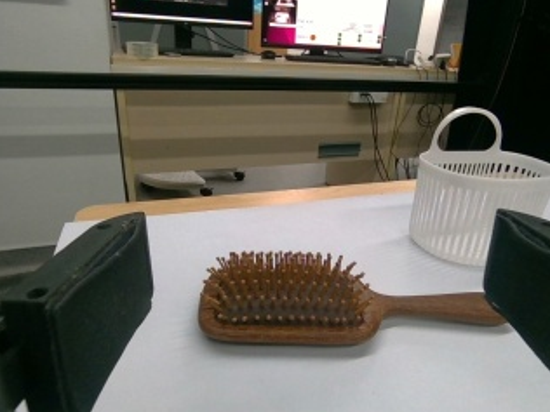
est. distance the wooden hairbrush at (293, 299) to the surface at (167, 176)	187.0 cm.
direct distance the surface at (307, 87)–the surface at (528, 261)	118.7 cm.
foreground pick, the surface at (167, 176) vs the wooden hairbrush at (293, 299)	The wooden hairbrush at (293, 299).
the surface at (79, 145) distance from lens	131.2 cm.
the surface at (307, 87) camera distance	120.1 cm.
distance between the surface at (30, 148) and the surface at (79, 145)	14.9 cm.
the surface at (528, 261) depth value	8.0 cm.
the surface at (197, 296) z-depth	30.8 cm.
